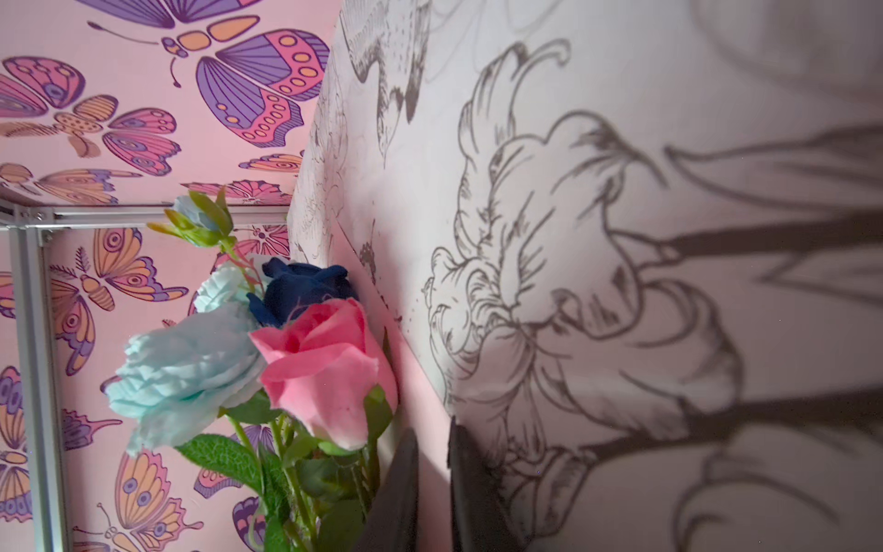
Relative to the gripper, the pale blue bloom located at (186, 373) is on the left.
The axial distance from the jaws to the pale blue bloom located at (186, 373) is 0.03m.
